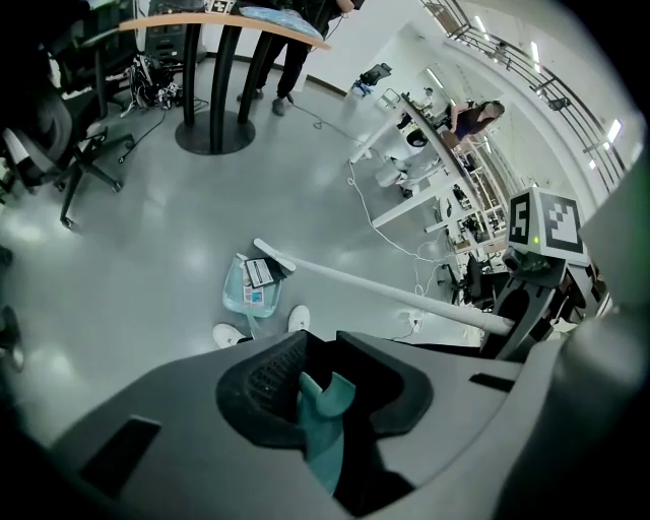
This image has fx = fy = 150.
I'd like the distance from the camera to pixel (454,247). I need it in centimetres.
249.4 cm
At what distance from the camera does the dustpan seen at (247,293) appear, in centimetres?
65.6 cm
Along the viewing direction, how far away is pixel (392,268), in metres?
1.259 m
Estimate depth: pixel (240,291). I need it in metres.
0.644 m
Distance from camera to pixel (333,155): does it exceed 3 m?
No
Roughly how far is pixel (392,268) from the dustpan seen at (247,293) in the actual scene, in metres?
1.120 m
